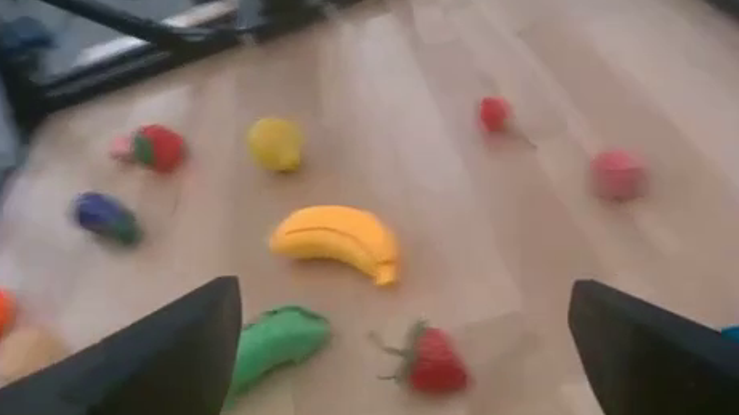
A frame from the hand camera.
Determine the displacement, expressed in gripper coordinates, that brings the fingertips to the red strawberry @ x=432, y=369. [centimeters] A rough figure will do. You'd move 3 cm to the right, 10 cm down and 12 cm forward.
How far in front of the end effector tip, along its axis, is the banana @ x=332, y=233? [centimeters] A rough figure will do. 22 cm forward.
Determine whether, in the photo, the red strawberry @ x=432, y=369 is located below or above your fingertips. The red strawberry @ x=432, y=369 appears below the fingertips in the photo.
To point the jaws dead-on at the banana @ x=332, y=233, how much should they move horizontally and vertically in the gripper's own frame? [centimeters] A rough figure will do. To center the banana @ x=332, y=233 on the tool axis, the gripper moves 3 cm to the left and 7 cm down.
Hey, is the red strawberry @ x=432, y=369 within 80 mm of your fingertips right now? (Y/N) N
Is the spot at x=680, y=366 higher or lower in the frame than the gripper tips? The spot at x=680, y=366 is lower in the frame.
